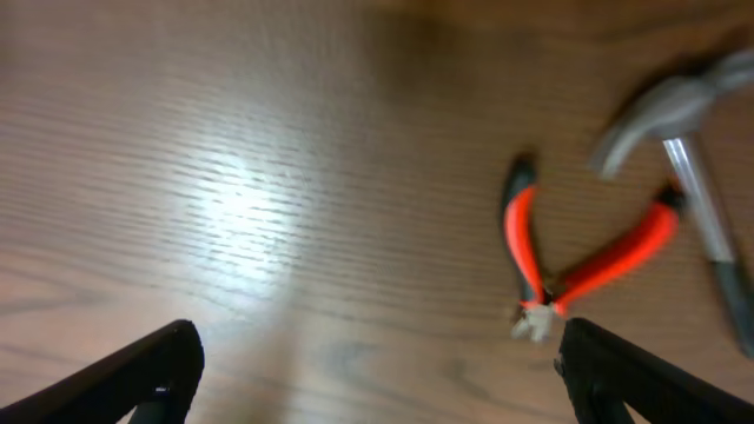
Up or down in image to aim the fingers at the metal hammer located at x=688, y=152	up
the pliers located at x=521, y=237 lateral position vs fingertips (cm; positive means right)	7.1
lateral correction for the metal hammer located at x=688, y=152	right
